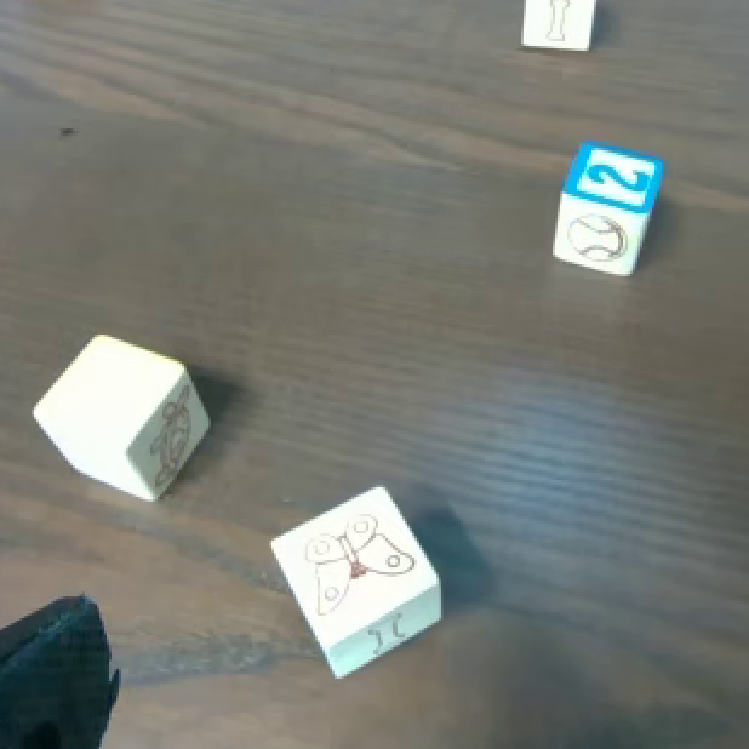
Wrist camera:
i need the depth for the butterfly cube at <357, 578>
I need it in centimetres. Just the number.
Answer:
18.1
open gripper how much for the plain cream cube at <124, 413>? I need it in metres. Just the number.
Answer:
0.040
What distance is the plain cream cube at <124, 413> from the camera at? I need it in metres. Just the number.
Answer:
0.201
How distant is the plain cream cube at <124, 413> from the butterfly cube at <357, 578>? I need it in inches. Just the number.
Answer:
3.0
